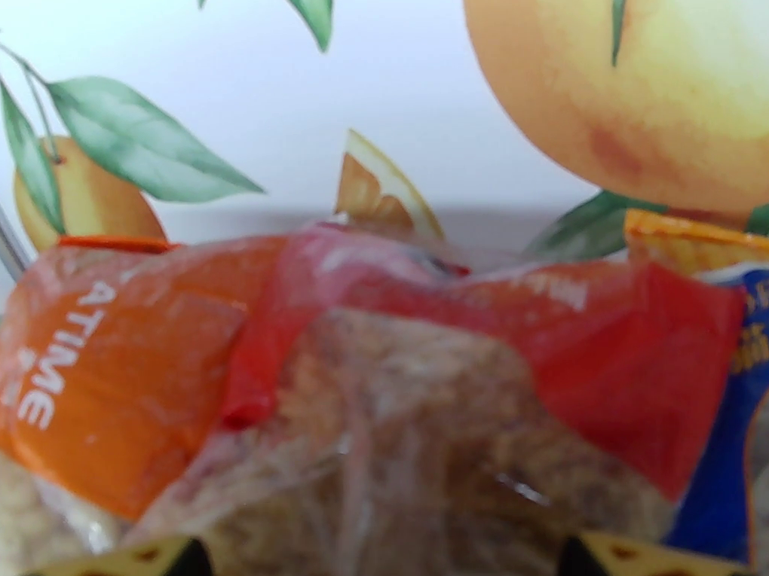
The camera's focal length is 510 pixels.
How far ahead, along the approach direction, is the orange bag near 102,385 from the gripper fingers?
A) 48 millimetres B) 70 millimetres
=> B
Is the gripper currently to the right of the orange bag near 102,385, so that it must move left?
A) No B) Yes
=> B
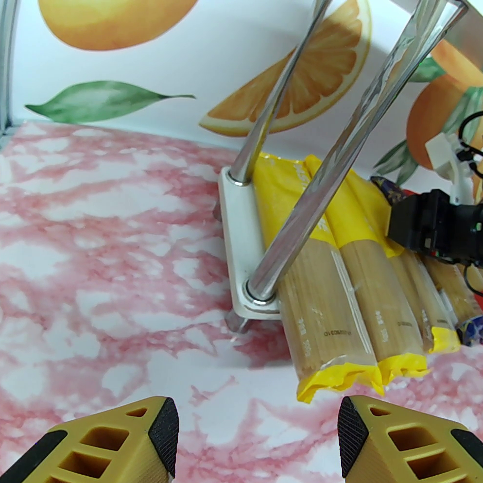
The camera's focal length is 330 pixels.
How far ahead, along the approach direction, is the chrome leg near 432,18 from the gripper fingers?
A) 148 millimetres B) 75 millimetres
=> B
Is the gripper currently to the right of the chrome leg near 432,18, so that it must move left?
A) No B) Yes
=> A
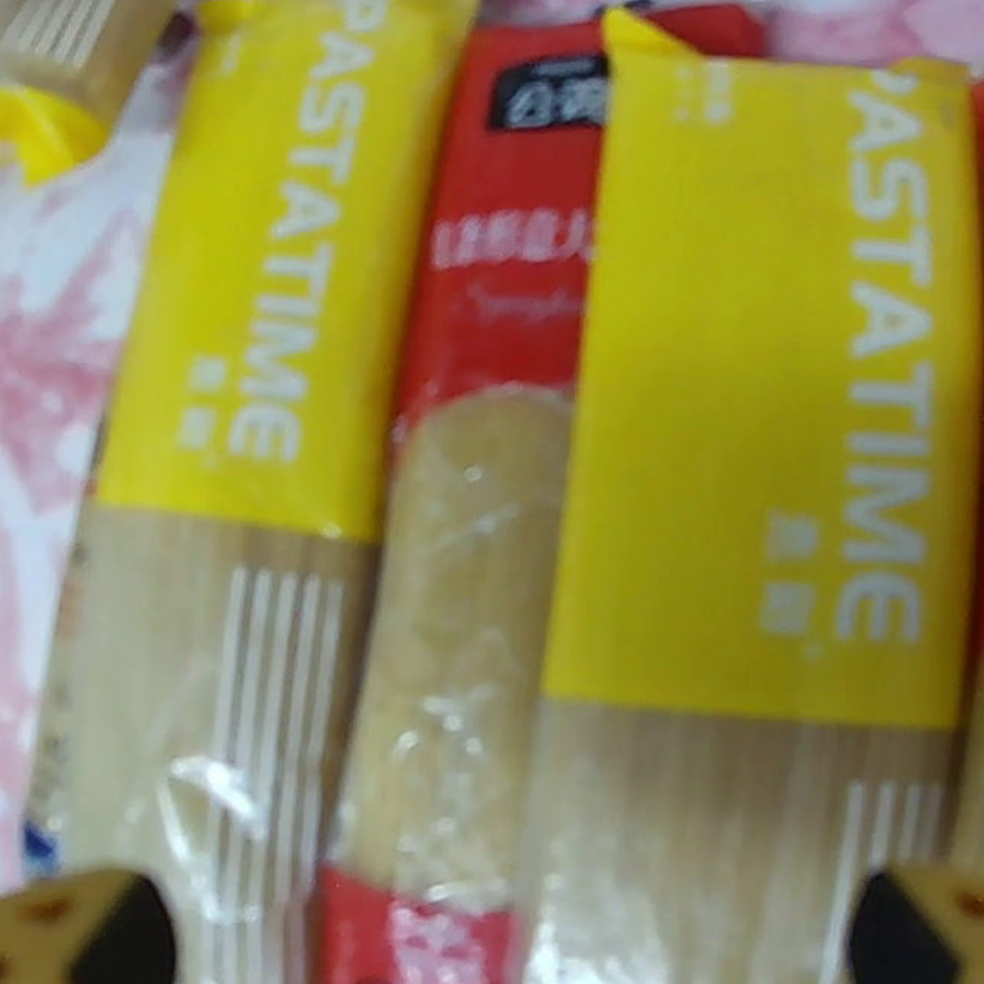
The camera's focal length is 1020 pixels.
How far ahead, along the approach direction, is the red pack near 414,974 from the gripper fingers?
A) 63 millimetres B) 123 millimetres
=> A
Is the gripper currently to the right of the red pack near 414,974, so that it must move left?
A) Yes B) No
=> A
